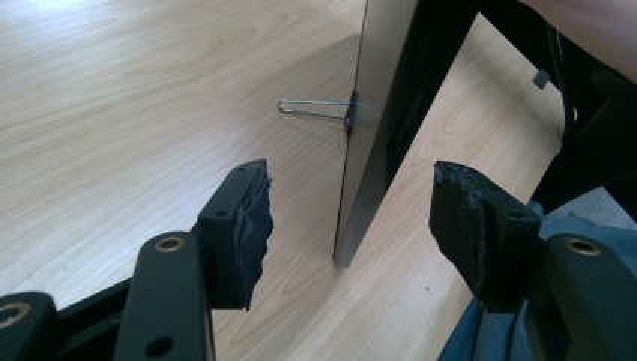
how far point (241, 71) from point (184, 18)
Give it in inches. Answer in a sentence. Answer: The segment joining point (241, 71) and point (184, 18) has a length of 3 inches.
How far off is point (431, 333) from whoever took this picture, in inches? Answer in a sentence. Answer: The camera sees point (431, 333) at a depth of 11 inches.
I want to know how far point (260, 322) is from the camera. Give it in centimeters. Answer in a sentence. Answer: In this image, the depth of point (260, 322) is roughly 24 centimeters.
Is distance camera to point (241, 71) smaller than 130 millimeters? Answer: no
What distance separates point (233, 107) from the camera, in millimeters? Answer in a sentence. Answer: From where the picture was taken, point (233, 107) is about 300 millimeters away.
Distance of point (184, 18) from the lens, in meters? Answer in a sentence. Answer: In this image, the depth of point (184, 18) is roughly 0.32 meters.
